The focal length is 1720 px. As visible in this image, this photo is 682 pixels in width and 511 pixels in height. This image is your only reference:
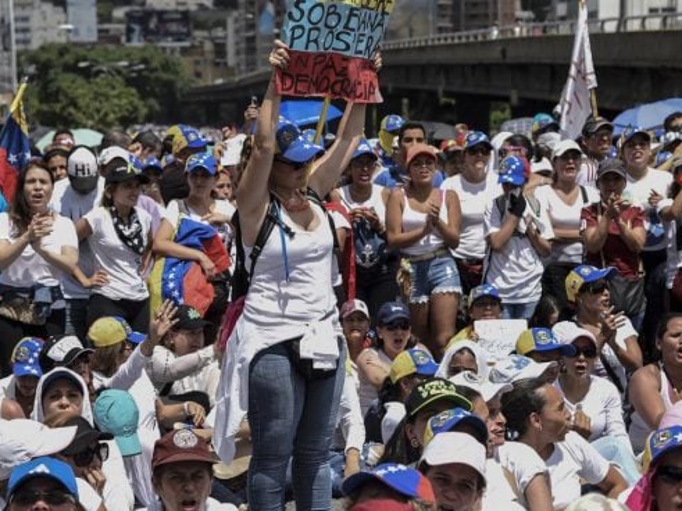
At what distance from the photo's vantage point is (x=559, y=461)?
7385 mm

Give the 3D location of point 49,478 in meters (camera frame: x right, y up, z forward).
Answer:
(-0.98, -0.75, 5.78)

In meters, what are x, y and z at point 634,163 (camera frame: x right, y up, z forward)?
(2.00, 0.63, 11.81)

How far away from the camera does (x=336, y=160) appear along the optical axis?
6759 mm

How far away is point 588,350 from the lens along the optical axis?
8.97m

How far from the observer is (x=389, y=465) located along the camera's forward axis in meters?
5.34

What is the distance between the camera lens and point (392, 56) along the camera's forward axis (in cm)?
6661

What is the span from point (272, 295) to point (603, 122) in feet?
24.1

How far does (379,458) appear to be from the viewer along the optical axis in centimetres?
780

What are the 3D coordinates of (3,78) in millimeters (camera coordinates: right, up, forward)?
(-8232, 4320, 41892)

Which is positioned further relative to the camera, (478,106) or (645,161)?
(478,106)

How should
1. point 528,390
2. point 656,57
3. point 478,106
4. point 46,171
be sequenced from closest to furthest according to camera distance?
point 528,390 < point 46,171 < point 656,57 < point 478,106

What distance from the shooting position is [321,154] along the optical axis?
714 centimetres

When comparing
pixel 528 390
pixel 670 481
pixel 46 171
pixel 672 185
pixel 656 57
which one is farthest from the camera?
pixel 656 57

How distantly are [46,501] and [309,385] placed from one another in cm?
119

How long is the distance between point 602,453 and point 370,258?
2.97 m

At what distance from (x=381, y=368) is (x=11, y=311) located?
2.20m

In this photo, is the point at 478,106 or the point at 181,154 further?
the point at 478,106

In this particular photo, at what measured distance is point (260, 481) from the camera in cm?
648

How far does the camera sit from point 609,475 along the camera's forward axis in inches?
302

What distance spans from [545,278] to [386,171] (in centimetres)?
179

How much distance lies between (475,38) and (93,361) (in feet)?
159

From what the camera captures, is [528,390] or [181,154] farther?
[181,154]
